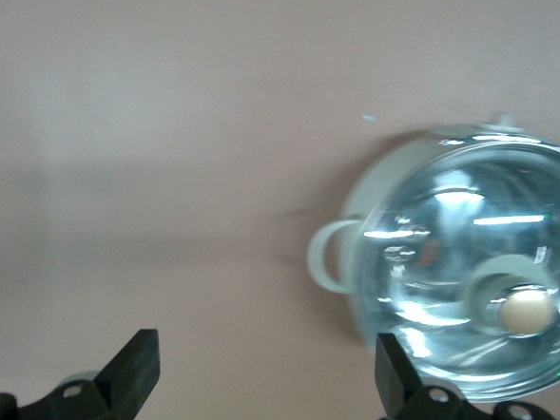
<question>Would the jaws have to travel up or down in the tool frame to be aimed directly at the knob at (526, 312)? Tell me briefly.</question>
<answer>You'd move down.</answer>
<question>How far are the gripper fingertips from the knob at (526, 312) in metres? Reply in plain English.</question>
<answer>Straight-line range from the fingertips to the knob at (526, 312): 0.214 m.</answer>
